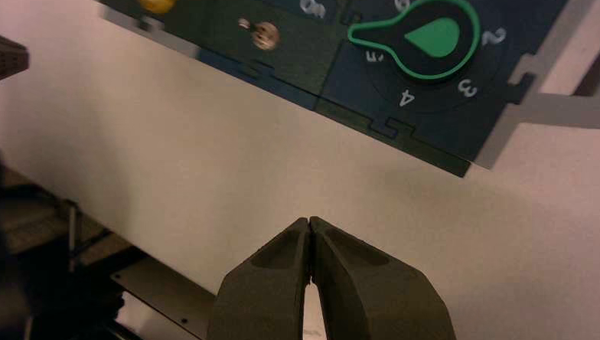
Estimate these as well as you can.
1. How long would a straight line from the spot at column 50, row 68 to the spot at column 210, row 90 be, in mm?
approximately 249 millimetres
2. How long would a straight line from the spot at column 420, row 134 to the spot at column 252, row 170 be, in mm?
approximately 181 millimetres
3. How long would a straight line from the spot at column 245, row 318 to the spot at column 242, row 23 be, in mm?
approximately 209 millimetres
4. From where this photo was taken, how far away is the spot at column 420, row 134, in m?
approximately 0.200 metres
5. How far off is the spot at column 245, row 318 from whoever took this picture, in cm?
approximately 6.9 centimetres
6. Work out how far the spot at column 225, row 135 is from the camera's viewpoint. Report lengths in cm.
approximately 33.9 centimetres
